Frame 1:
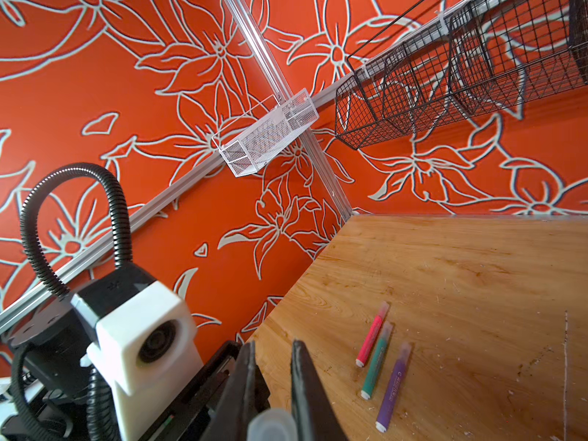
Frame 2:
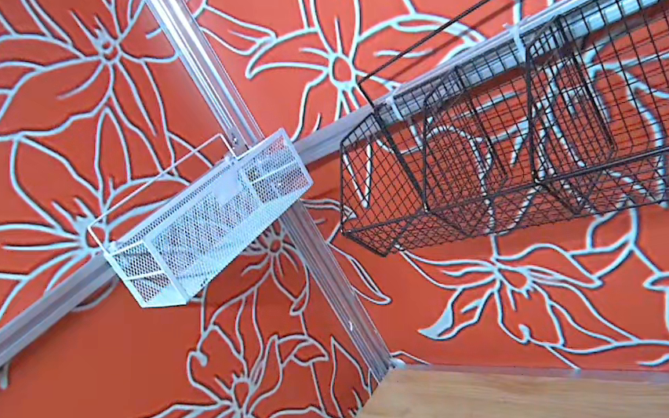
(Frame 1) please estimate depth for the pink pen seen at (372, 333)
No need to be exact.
499 mm
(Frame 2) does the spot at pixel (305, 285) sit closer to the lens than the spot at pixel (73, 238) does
no
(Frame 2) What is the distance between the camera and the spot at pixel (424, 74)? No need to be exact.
615 mm
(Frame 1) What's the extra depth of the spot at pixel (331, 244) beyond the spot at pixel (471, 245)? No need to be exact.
287 mm
